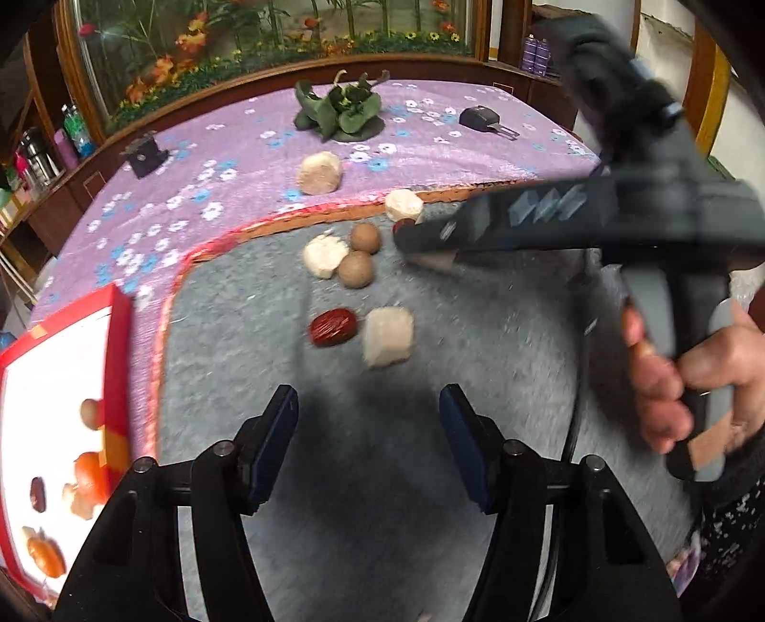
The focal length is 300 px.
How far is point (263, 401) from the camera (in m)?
0.144
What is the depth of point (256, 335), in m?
0.166
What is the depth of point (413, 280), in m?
0.185
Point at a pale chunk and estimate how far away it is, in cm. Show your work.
Position in the image: (388, 335)
Endpoints: (386, 306), (388, 366)
Size in the image = sqrt((388 - 386)^2 + (366 - 306)^2) = 60 px
Physical size: about 3.0 cm
Depth = focal length * physical size / size in the image = 300 * 3.0 / 60 = 15.0 cm
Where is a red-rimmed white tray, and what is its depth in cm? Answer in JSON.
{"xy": [117, 364], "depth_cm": 14.8}
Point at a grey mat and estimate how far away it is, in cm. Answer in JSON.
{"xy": [364, 479], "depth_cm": 12.3}
